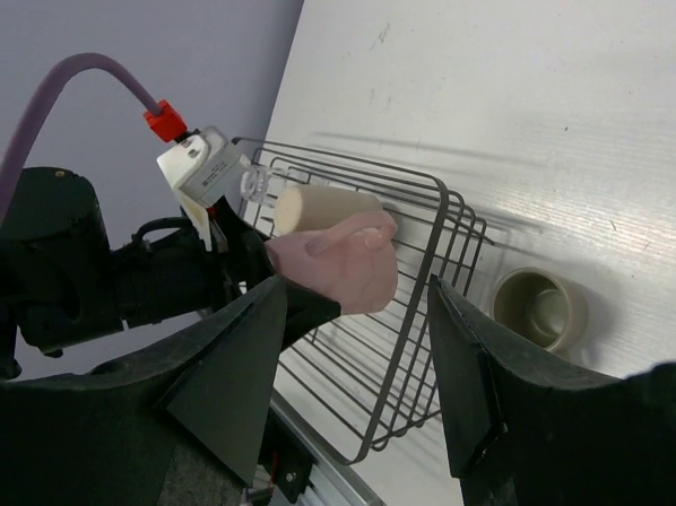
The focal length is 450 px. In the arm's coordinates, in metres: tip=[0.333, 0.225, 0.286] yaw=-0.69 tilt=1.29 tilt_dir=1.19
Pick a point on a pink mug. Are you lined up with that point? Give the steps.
Pink mug: pixel (345, 262)
Where the gripper would land, going straight down: (632, 326)
Offset right in the picture: about -0.169 m
Offset up in the picture: about 0.054 m
Picture right, in the arm's axes = (cos(yaw), sin(yaw)) = (cos(-0.69), sin(-0.69)) = (0.771, -0.637)
Picture up, in the arm's axes = (-sin(yaw), cos(yaw)) = (0.637, 0.771)
Move = offset right * picture right + offset up * picture up = -0.169 * (0.771, -0.637) + 0.054 * (0.637, 0.771) = (-0.096, 0.149) m
New position = tip + move = (0.333, 0.225) + (-0.096, 0.149) = (0.237, 0.374) m
Length of the move = sqrt((-0.096)^2 + 0.149^2) = 0.177 m
Lined up (within 0.02 m)? 0.177 >= 0.02, so no
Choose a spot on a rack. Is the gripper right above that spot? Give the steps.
Rack: pixel (363, 369)
Where the gripper would land, going straight down: (632, 326)
Offset right in the picture: about -0.293 m
Offset up in the picture: about -0.036 m
Picture right, in the arm's axes = (cos(yaw), sin(yaw)) = (cos(-0.69), sin(-0.69)) = (0.771, -0.637)
Picture up, in the arm's axes = (-sin(yaw), cos(yaw)) = (0.637, 0.771)
Move = offset right * picture right + offset up * picture up = -0.293 * (0.771, -0.637) + (-0.036) * (0.637, 0.771) = (-0.249, 0.159) m
New position = tip + move = (0.333, 0.225) + (-0.249, 0.159) = (0.084, 0.384) m
Length of the move = sqrt((-0.249)^2 + 0.159^2) = 0.295 m
Lined up (within 0.02 m)? 0.295 >= 0.02, so no
